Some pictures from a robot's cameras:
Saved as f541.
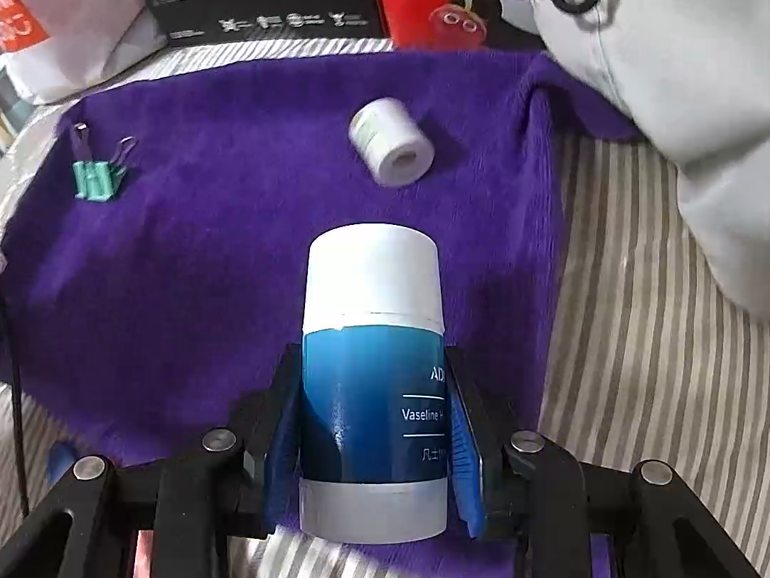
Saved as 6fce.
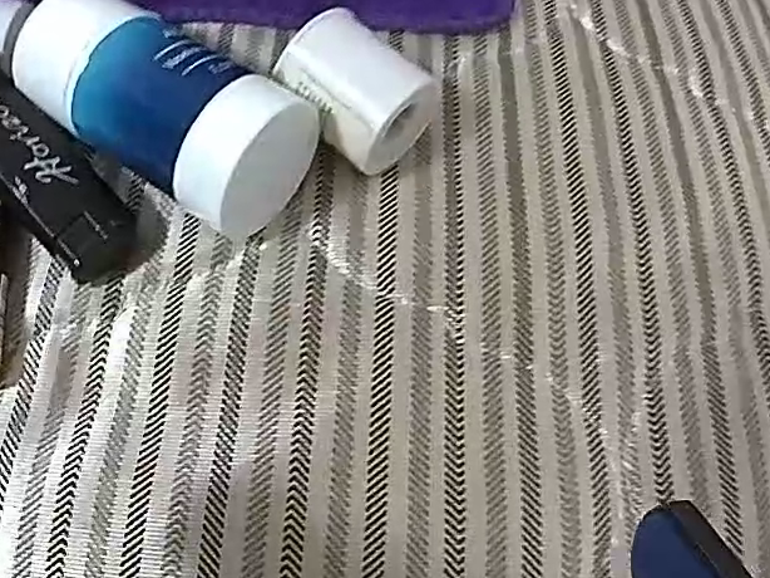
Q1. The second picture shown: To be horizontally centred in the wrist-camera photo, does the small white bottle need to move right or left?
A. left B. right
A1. B. right

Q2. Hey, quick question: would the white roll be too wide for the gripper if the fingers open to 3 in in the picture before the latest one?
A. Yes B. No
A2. B. No

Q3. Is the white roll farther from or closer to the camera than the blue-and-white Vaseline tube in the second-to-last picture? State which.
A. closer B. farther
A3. B. farther

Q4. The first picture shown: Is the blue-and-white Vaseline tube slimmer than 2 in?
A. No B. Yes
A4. B. Yes

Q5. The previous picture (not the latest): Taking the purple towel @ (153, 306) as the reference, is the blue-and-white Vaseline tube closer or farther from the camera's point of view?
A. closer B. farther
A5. A. closer

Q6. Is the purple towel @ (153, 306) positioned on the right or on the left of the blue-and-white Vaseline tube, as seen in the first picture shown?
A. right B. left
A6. B. left

